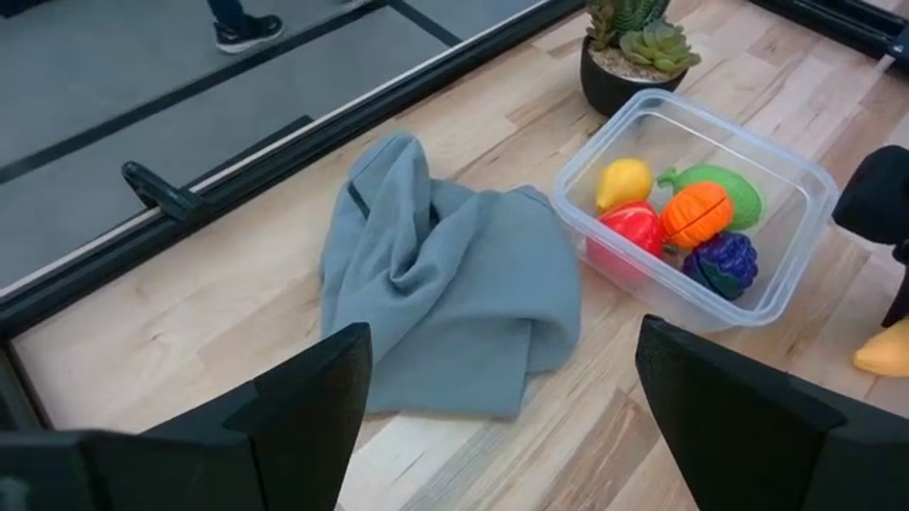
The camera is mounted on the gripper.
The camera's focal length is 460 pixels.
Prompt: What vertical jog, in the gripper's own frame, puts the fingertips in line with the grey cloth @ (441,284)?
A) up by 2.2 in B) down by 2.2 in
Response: B

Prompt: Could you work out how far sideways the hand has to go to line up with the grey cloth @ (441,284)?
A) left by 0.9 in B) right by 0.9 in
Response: A

